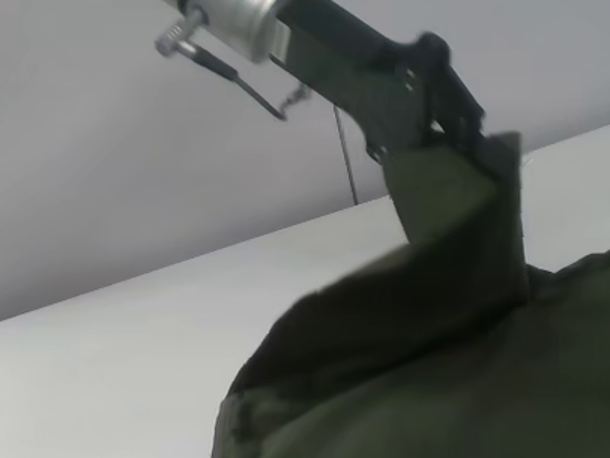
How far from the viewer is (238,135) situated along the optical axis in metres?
0.84

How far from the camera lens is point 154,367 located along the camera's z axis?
64.4 cm

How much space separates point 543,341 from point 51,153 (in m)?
0.47

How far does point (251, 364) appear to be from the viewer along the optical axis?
562 millimetres

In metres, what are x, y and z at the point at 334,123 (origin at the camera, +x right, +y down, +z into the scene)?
(0.028, -0.100, 0.862)

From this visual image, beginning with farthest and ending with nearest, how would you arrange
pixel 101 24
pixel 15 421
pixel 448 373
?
pixel 101 24
pixel 15 421
pixel 448 373

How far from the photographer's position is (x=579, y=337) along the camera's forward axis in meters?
0.53

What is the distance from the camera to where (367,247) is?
0.77 m

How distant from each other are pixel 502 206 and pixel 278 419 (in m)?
0.18

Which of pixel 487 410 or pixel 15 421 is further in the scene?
pixel 15 421

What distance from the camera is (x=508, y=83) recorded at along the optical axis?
901 mm

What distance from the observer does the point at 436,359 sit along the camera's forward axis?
1.764 feet

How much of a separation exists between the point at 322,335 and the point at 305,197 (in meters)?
0.34

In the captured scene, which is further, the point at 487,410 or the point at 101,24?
the point at 101,24

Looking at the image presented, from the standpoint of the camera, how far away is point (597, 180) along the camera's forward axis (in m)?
0.78

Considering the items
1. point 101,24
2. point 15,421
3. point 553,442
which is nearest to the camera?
point 553,442

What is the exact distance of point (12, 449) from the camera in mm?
583

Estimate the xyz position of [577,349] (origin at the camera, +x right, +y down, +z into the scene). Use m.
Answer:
(0.155, 0.068, 0.513)

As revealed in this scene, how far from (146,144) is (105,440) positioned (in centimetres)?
32.9

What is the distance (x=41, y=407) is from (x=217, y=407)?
13.7 centimetres

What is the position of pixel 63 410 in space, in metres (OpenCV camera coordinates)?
(-0.159, 0.120, 0.617)

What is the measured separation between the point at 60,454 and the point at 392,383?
207 millimetres

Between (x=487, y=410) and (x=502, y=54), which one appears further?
(x=502, y=54)
